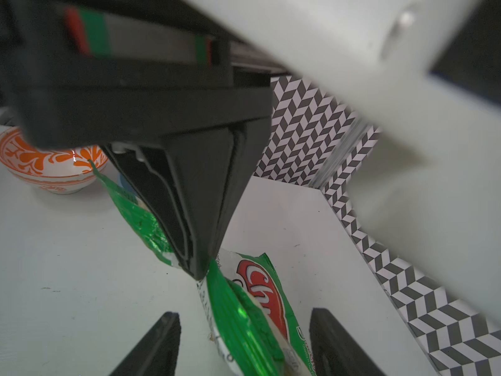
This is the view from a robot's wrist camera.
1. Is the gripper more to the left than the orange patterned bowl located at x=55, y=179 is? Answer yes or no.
No
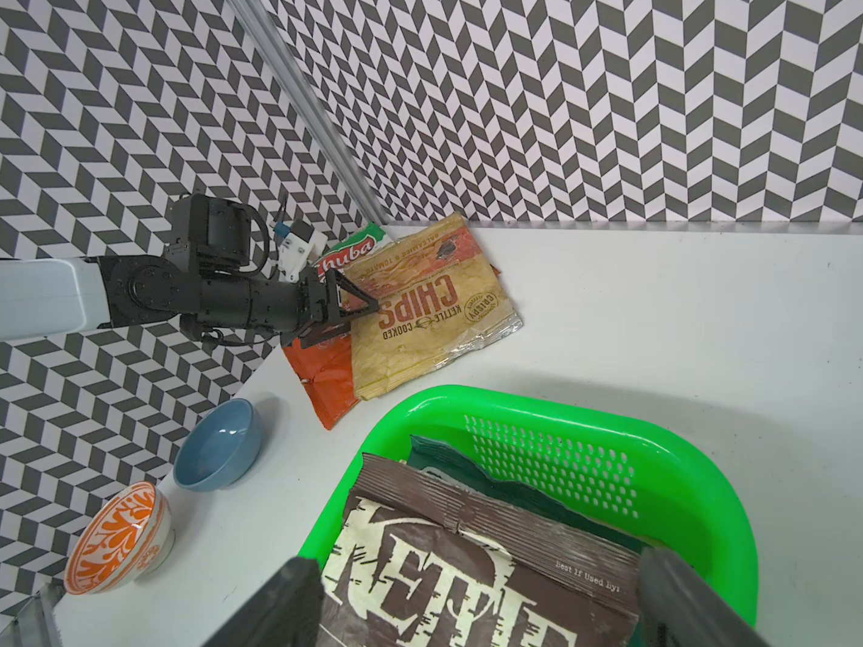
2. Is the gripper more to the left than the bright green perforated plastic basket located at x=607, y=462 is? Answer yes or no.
Yes
